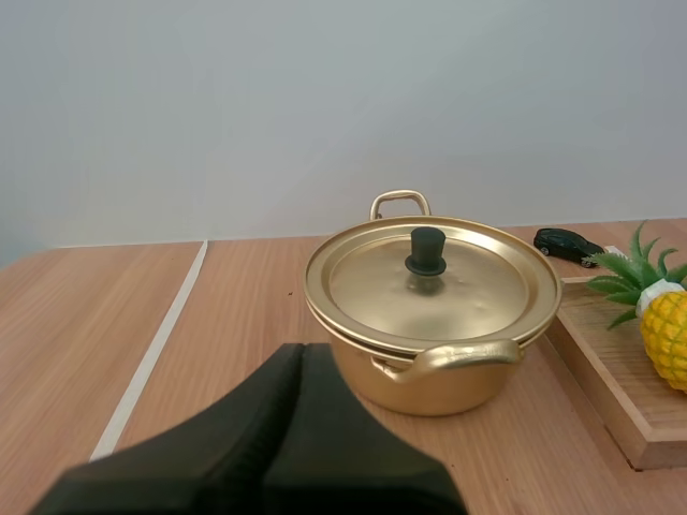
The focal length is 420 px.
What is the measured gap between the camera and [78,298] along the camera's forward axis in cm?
40.5

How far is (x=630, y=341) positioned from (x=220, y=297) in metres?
0.347

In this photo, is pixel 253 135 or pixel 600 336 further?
pixel 253 135

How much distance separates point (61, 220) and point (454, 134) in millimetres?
458

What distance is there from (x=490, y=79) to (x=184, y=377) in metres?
0.392

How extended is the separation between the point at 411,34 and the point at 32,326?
43.9cm

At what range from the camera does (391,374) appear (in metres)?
0.232

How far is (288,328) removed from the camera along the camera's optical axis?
354 mm

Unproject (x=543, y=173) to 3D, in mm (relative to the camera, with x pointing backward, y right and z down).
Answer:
(-473, 219, -95)

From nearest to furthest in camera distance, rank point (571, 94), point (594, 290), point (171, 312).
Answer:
1. point (594, 290)
2. point (171, 312)
3. point (571, 94)

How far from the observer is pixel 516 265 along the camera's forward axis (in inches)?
11.73

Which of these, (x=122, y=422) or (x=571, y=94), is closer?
(x=122, y=422)

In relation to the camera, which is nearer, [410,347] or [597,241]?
[410,347]

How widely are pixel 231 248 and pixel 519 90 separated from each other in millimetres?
354

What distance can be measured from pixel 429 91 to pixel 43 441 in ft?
1.407

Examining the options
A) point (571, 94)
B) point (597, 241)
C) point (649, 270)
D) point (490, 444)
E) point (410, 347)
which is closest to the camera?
point (410, 347)

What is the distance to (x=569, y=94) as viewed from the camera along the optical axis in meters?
0.429

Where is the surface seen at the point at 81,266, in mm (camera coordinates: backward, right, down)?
(-457, -299, 11)

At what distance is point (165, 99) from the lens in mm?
416

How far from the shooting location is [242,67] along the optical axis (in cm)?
40.4

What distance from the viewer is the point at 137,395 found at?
296 millimetres

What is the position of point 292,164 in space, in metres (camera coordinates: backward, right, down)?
(-0.457, -0.064, -0.100)

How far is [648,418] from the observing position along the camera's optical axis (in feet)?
0.830
